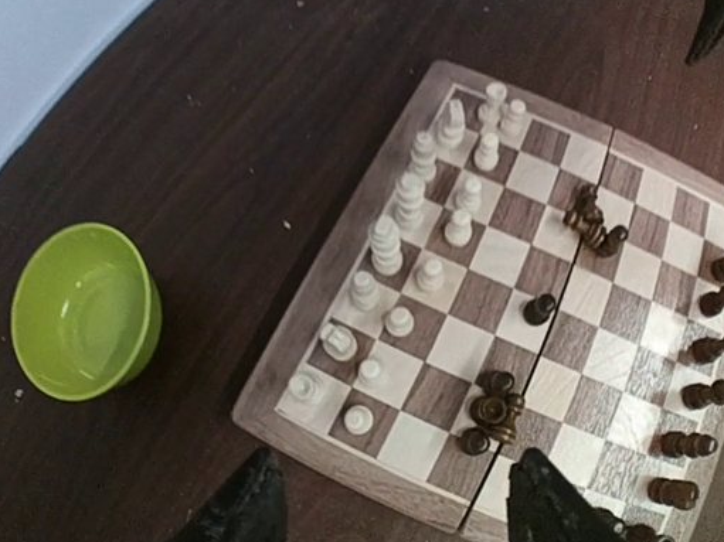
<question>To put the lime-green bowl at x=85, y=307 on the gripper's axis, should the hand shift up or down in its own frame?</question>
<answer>It's down.</answer>
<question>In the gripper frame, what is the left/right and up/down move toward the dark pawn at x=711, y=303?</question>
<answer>You'd move 20.2 cm to the right and 6.5 cm down.</answer>
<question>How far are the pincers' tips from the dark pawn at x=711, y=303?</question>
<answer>About 26.2 cm.</answer>
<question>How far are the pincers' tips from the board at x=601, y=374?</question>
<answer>Close to 20.4 cm.</answer>
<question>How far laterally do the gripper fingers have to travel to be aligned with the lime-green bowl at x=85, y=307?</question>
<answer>21.8 cm to the left, more or less.</answer>
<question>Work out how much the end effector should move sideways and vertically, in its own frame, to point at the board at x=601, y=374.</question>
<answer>The alignment correction needed for the board at x=601, y=374 in the tool frame is 12.0 cm to the right and 9.7 cm down.</answer>
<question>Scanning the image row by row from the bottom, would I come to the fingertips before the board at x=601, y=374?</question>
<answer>Yes.</answer>
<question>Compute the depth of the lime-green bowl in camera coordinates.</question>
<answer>Estimated at 28.4 cm.</answer>
